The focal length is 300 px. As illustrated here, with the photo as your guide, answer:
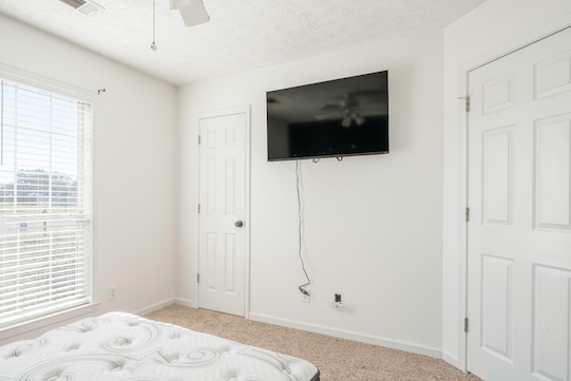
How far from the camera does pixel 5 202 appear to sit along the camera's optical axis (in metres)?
2.25

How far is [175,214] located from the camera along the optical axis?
3624 mm

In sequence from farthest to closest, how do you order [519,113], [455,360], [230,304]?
[230,304], [455,360], [519,113]

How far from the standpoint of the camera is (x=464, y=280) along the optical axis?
2.10 meters

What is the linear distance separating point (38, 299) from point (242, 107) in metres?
2.43

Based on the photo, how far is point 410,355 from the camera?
2.31 metres

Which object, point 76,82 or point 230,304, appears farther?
point 230,304

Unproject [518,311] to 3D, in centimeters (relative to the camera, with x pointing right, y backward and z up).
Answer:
(141, -176, -73)

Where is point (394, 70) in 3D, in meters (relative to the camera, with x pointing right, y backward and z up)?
(0.91, -2.55, 1.00)

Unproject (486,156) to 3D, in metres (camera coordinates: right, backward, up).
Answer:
(1.34, -2.00, 0.22)

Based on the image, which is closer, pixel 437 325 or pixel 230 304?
pixel 437 325

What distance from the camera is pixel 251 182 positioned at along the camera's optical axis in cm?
315

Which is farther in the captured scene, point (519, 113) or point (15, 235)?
point (15, 235)

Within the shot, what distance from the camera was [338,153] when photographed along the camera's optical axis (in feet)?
8.41

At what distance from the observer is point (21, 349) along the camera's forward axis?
124 centimetres

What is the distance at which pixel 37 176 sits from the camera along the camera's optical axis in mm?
2435

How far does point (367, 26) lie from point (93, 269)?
123 inches

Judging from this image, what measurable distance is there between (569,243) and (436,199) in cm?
88

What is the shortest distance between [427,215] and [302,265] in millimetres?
1198

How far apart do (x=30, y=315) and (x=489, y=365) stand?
335 cm

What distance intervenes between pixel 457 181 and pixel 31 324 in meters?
3.41

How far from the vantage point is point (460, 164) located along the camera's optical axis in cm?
217

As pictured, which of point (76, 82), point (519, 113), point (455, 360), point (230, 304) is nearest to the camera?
point (519, 113)
